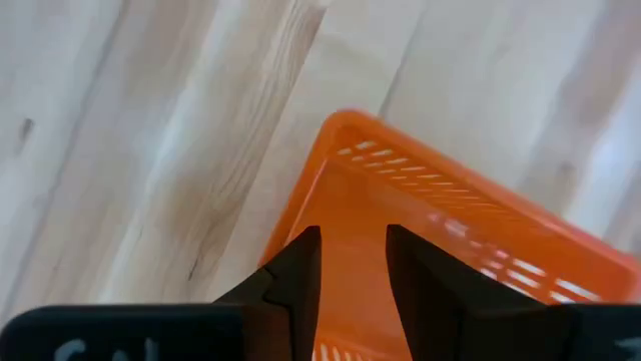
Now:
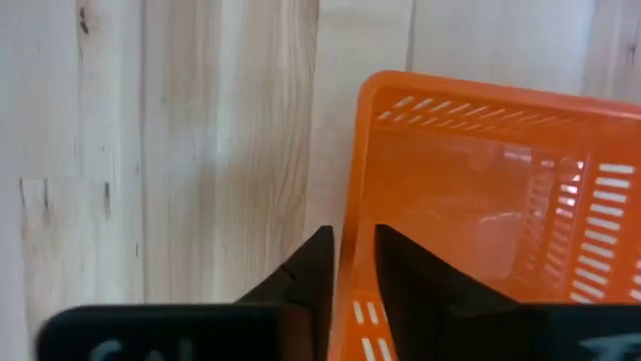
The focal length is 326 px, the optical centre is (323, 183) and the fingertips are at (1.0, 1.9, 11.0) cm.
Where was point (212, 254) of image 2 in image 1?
[116, 252]
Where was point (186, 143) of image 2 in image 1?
[135, 128]
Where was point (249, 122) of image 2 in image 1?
[211, 113]
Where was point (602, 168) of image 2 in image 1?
[517, 264]
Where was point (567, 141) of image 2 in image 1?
[497, 231]
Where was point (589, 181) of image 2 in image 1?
[506, 271]
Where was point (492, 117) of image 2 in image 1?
[441, 187]
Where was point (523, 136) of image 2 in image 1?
[463, 214]
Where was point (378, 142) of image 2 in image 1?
[331, 174]
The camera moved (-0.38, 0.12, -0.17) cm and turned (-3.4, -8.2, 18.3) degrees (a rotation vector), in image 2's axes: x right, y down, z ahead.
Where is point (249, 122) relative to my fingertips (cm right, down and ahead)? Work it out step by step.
In image 1: (211, 113)
Lens distortion: small
Corrected for the turn = (211, 113) rotated by (3.4, 8.2, -18.3) degrees = (241, 127)
Disparity in x = 241 - 249 = -8 px, too small to triangulate
Estimated depth ≈ 15.0 cm
Right of the camera = (x - centre x) * depth / focal length = (249 - 323) * 15.0 / 326 = -3.4 cm
Down from the camera = (y - centre y) * depth / focal length = (122 - 183) * 15.0 / 326 = -2.8 cm
From the fingertips = (right, down, depth) - fingertips = (-3.4, -2.8, 15.0) - (1.0, 1.9, 11.0) = (-4.4, -4.7, 4.0) cm
If I closed now, would that point be between the fingertips? no
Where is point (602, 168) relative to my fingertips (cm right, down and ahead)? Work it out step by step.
In image 1: (517, 264)
Lens distortion: small
Corrected for the turn = (517, 264) rotated by (3.4, 8.2, -18.3) degrees = (599, 173)
Disparity in y = 173 - 168 = 5 px, too small to triangulate
Estimated depth ≈ 15.5 cm
Right of the camera ≈ 13.5 cm
Down from the camera ≈ -0.7 cm
From the fingertips = (right, down, depth) - fingertips = (13.5, -0.7, 15.5) - (1.0, 1.9, 11.0) = (12.5, -2.6, 4.5) cm
If I closed now, would that point be between the fingertips? no
